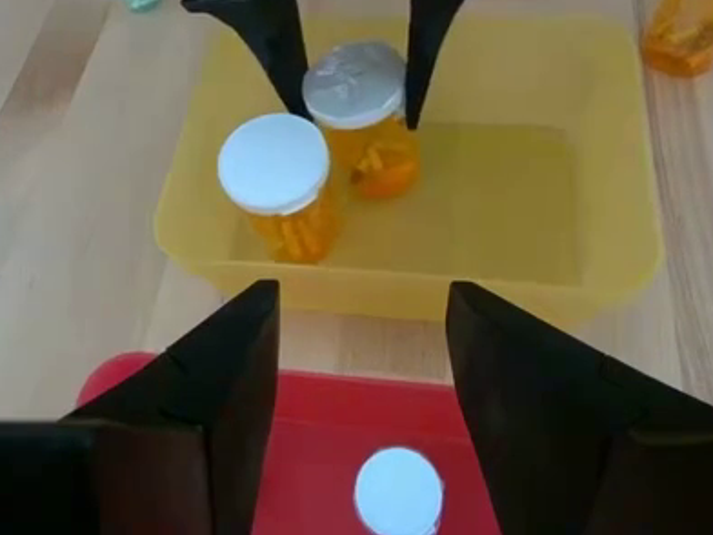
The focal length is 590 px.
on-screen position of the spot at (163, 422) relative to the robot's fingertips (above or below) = below
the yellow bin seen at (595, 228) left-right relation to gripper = right
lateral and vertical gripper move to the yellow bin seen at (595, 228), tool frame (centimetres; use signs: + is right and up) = (11.9, -4.0)
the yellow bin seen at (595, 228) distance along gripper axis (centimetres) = 15.2
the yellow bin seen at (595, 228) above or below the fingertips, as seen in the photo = above
